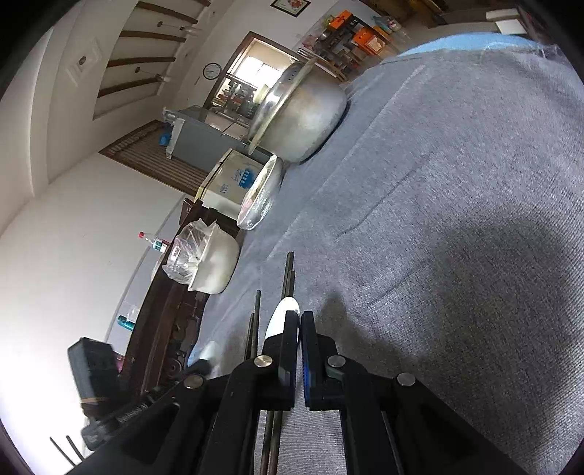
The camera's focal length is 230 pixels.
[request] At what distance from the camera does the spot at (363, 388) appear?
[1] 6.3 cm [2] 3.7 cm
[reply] 1
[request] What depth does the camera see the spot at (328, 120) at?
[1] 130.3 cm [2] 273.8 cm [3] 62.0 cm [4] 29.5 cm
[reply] 4
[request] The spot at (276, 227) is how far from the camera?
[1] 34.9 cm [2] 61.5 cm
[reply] 1
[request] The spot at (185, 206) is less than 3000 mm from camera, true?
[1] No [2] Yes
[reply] 2
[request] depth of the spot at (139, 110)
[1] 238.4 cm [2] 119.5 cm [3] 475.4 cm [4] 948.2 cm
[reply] 1
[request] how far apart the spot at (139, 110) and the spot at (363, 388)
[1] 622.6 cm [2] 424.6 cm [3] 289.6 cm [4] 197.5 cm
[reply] 2
